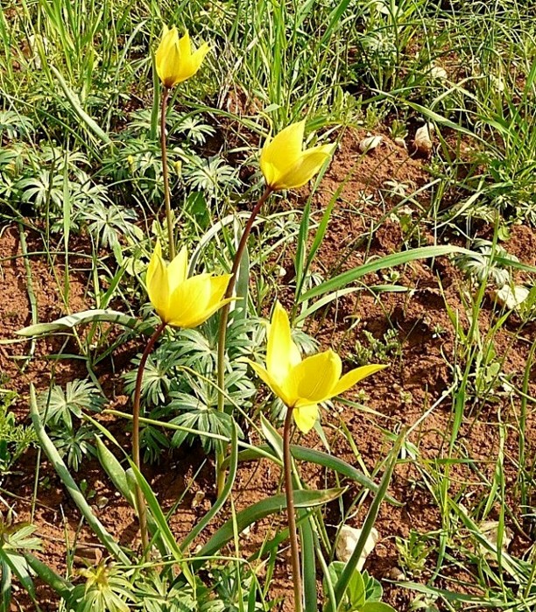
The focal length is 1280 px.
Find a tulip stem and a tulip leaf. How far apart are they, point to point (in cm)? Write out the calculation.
Tulip stem: at (224, 327), depth ≈ 74.0 cm
Tulip leaf: at (379, 265), depth ≈ 82.7 cm
Offset in the image plane ≈ 10.4 cm
Depth offset = 82.7 − 74.0 = 8.7 cm
Distance = √(offset in the image plane² + depth offset²) = √(10.4² + 8.7²) = 13.6 cm
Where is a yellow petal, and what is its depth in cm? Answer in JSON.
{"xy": [158, 284], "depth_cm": 63.4}
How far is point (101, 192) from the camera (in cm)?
96.2
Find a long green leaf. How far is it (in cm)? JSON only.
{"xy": [70, 482], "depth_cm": 69.5}
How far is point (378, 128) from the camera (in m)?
1.105
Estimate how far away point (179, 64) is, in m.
0.774
